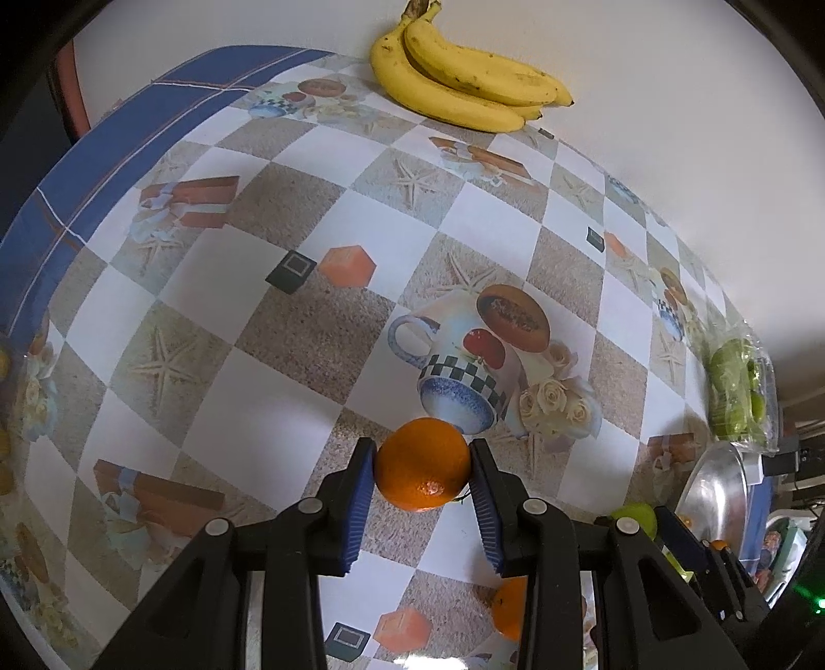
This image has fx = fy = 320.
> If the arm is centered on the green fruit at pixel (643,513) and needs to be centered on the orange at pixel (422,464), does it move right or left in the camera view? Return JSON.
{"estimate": "left"}
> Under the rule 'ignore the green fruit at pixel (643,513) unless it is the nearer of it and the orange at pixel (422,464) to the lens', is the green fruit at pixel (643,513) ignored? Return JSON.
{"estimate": "yes"}
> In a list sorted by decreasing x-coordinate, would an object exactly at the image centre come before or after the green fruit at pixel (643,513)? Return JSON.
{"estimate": "after"}
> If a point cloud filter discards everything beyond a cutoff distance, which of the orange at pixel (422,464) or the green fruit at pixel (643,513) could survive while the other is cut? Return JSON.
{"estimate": "the orange"}
